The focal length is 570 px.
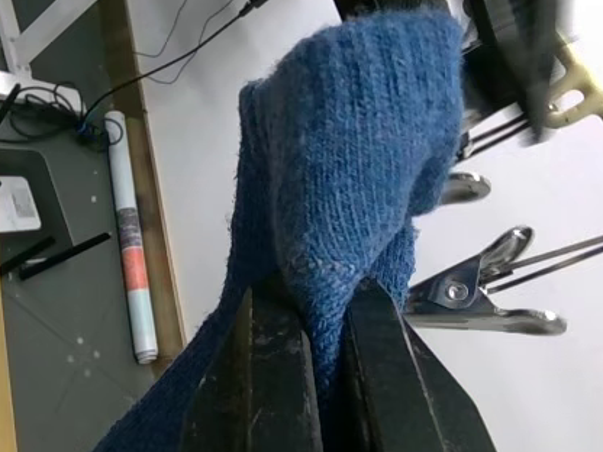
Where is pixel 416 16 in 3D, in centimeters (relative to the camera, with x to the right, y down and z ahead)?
(1.6, -3.0, 8.1)

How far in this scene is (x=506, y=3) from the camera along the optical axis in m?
0.118

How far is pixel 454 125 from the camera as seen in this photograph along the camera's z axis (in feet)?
0.285

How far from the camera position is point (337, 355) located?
0.073 metres

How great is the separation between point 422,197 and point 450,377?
3.4cm

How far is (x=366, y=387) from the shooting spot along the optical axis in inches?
2.60

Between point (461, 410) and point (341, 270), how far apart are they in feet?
0.076

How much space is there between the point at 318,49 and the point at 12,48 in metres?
1.342

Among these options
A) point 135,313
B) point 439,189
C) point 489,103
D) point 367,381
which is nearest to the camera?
point 367,381

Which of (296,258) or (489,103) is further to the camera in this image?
(489,103)

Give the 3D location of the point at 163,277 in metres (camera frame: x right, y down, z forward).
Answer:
(-0.314, 0.117, 1.260)

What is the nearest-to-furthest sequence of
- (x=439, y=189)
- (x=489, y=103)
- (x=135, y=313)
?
1. (x=439, y=189)
2. (x=489, y=103)
3. (x=135, y=313)

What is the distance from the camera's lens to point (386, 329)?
0.240 ft

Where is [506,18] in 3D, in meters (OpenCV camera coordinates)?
(0.042, -0.043, 0.119)

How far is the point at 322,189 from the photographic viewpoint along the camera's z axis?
0.080m

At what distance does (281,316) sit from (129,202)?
1.312m

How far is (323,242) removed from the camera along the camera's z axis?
79mm

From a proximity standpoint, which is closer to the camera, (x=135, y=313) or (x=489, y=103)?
(x=489, y=103)

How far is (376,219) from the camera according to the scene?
0.270 ft

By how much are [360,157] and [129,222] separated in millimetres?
1279

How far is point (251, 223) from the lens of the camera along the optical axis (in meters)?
0.103

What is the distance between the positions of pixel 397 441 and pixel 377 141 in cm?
4.0

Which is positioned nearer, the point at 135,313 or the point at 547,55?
the point at 547,55
